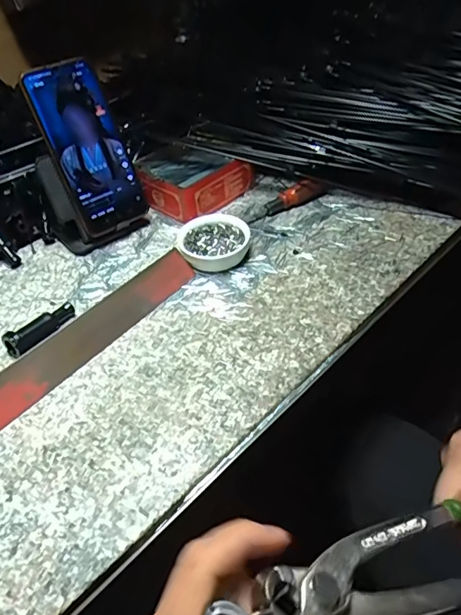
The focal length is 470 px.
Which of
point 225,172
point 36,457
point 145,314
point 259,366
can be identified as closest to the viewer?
point 36,457

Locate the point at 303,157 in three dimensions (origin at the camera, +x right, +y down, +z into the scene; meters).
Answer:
(0.083, -0.171, 0.540)

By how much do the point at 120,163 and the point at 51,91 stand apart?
94 mm

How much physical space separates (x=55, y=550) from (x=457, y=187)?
19.40 inches

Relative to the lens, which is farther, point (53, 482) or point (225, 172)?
point (225, 172)

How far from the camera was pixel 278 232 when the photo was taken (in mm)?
524

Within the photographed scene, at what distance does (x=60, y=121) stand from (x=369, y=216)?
34.2 cm

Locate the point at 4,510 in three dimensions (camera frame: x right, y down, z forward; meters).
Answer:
(-0.150, 0.135, 0.313)

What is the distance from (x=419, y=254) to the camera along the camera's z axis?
47.6cm

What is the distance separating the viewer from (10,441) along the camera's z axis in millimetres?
352

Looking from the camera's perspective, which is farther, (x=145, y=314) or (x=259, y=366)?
(x=145, y=314)

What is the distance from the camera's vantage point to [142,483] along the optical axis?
320mm

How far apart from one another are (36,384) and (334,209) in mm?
370

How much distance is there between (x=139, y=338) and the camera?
420 mm

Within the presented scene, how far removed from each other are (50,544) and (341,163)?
45.0 cm

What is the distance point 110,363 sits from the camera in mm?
401

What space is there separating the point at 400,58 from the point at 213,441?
0.437 metres

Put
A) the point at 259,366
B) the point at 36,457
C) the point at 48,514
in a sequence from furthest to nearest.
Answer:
the point at 259,366, the point at 36,457, the point at 48,514

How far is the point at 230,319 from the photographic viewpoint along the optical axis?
1.408 ft

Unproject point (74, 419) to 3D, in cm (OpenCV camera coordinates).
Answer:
(-12.0, 8.6, 36.2)

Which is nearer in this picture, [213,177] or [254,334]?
[254,334]

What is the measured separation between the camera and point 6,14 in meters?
0.650

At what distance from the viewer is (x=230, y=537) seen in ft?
0.630
